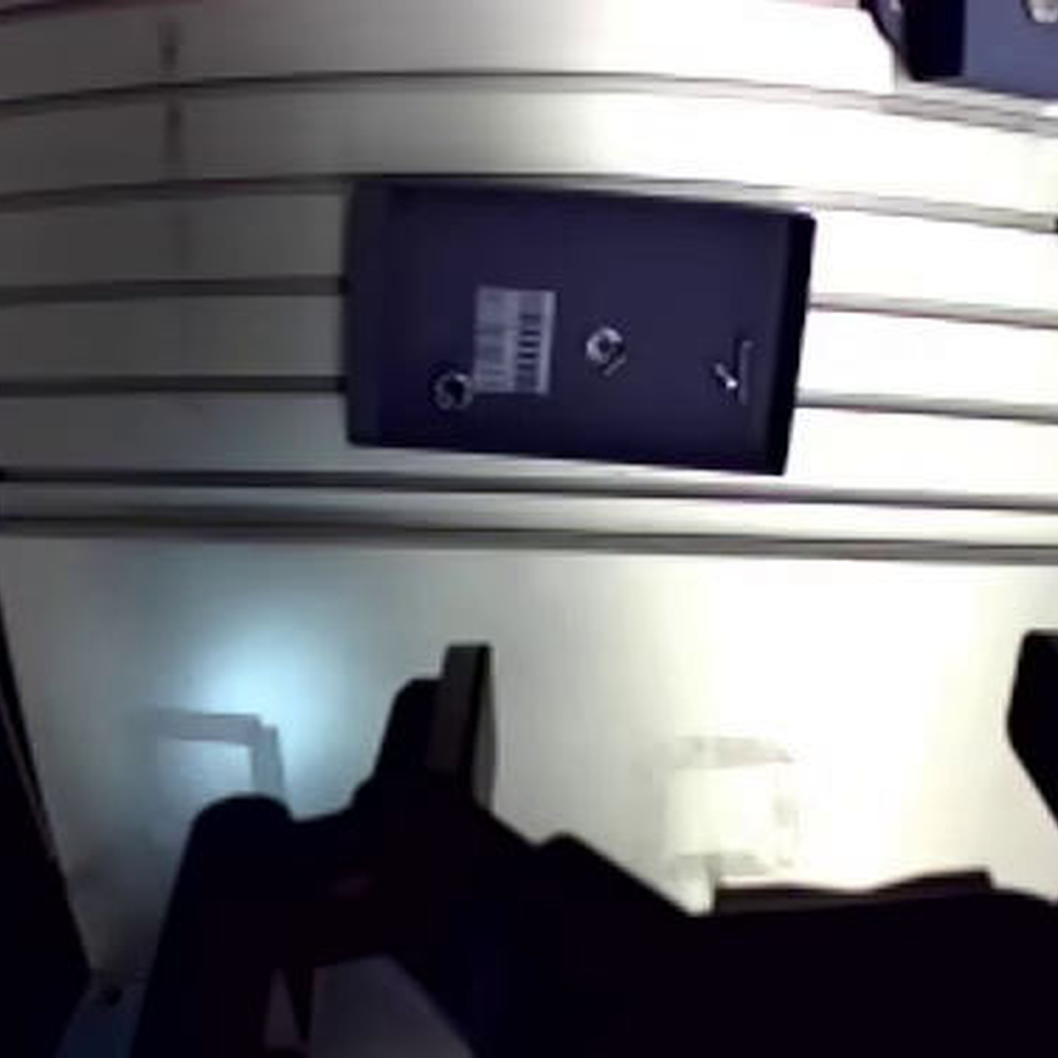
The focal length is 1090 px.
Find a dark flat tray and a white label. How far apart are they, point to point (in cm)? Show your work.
Dark flat tray: pixel (400, 279), depth ≈ 50.0 cm
White label: pixel (519, 339), depth ≈ 50.9 cm
Offset across the image ≈ 6.3 cm
Depth offset = 50.9 - 50.0 = 0.9 cm
Total distance = sqrt(offset across the image^2 + depth offset^2) = sqrt(6.3^2 + 0.9^2) = 6.4 cm
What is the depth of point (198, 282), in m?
0.508
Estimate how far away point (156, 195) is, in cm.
49.1
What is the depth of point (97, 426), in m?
0.532
